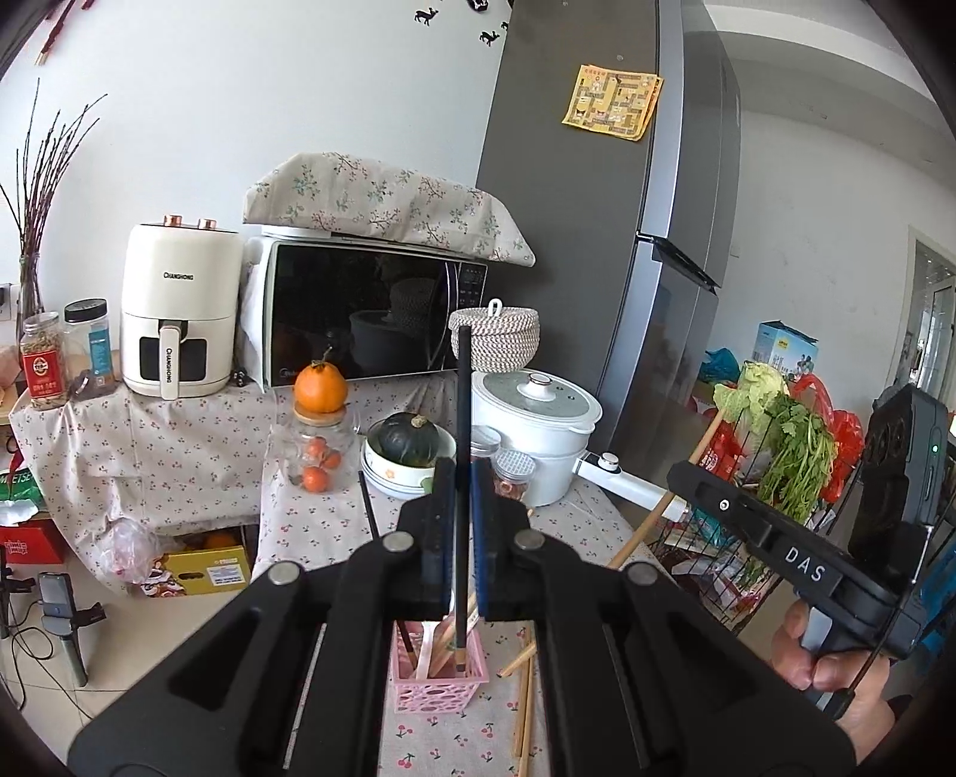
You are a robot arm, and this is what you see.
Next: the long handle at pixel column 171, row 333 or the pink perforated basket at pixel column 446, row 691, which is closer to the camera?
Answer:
pink perforated basket
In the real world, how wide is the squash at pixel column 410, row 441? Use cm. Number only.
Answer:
10.1
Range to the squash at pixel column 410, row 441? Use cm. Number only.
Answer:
55.8
